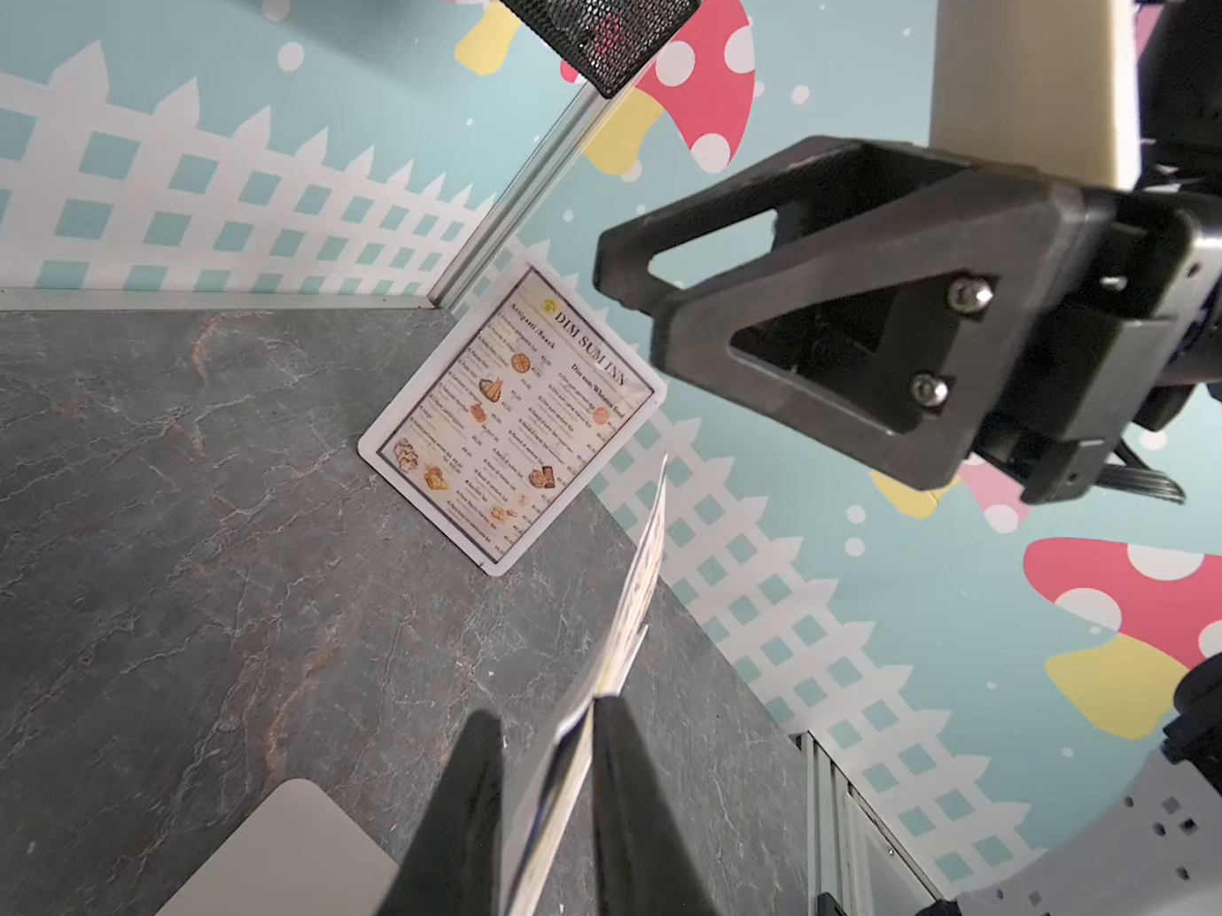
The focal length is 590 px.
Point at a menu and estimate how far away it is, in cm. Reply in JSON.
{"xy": [540, 391], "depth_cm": 49.9}
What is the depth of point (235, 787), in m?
0.294
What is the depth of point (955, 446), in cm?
13.9
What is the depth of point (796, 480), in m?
0.724
